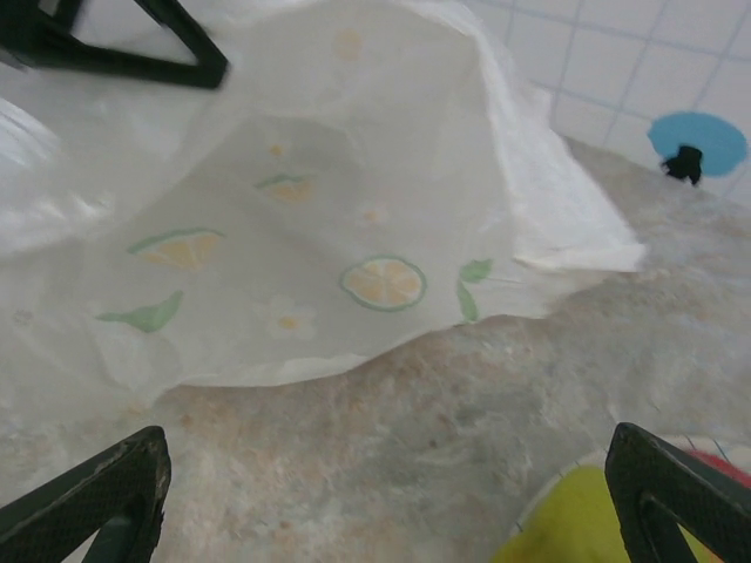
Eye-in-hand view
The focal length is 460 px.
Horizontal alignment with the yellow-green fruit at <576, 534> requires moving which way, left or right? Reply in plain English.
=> Right, I think.
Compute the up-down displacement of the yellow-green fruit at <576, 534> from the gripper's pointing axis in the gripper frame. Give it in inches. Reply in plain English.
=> Nudge it 3.8 in down.
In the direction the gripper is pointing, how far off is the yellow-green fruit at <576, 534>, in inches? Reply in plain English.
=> Approx. 1.9 in.
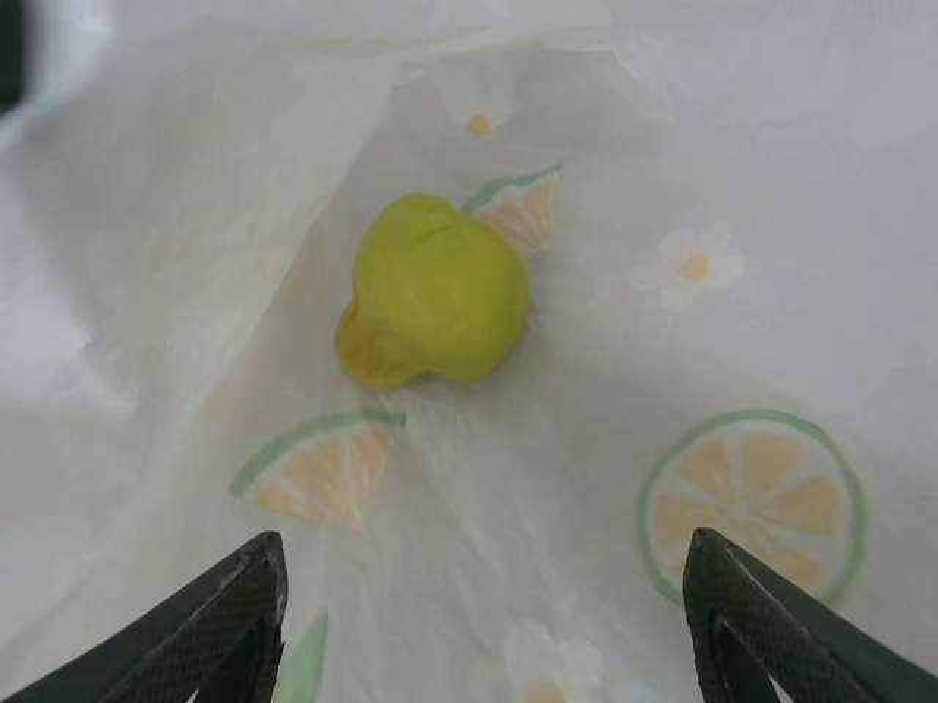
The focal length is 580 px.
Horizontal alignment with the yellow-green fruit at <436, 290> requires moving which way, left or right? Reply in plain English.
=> Left, I think.
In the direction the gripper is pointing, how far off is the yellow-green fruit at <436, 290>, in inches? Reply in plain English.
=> Approx. 5.4 in.
